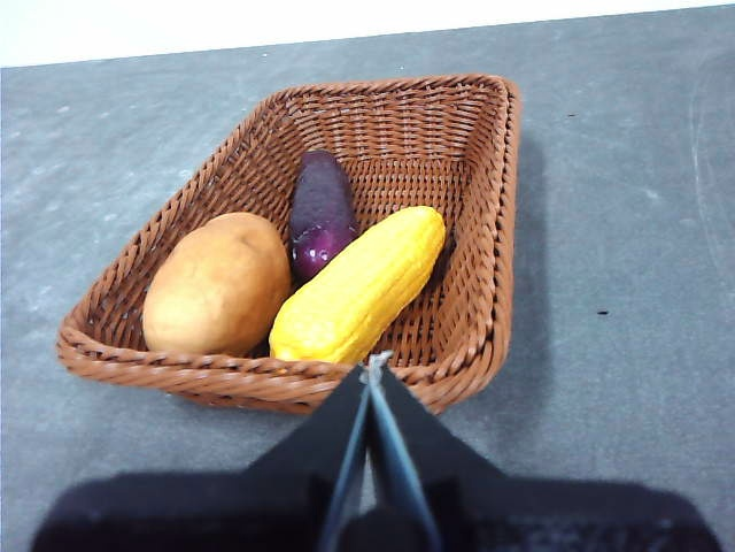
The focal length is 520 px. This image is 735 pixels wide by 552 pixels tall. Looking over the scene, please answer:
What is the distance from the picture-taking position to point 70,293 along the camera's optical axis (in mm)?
346

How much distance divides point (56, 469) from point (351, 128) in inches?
11.60

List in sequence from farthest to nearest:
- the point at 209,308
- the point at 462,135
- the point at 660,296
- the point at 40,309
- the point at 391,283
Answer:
the point at 462,135
the point at 40,309
the point at 660,296
the point at 391,283
the point at 209,308

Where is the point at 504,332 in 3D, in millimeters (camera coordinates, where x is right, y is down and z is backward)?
(48, 22, -193)

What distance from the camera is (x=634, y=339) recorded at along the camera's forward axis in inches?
10.28

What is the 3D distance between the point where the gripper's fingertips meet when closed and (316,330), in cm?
9.2

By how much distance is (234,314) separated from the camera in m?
0.23

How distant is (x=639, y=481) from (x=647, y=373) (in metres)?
0.06

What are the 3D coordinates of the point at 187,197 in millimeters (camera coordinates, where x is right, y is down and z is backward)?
(-110, -45, -303)

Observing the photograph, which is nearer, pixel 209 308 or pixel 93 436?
pixel 209 308

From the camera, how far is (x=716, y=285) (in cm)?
28.0

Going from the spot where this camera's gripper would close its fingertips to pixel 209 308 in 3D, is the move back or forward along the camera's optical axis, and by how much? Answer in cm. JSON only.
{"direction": "forward", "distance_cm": 9.2}

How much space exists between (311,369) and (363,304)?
5.6 cm

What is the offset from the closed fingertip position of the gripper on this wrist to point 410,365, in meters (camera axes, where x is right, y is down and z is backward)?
(0.017, 0.019, -0.120)

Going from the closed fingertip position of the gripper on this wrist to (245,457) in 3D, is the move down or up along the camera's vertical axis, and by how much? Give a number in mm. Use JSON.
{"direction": "down", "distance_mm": 58}

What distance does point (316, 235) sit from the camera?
0.28 meters

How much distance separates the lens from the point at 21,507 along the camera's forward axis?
0.23 meters

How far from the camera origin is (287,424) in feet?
0.81

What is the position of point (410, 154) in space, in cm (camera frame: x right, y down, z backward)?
(2.7, -9.4, -40.5)

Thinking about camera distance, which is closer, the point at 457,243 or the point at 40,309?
the point at 457,243

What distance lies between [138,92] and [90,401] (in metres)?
0.49

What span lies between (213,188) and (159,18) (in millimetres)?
559

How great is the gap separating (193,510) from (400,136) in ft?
1.23

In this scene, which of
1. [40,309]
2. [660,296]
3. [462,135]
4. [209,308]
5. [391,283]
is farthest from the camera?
[462,135]

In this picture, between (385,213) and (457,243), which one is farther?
(385,213)

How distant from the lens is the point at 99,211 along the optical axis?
426 mm

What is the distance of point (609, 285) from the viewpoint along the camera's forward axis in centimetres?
29.1
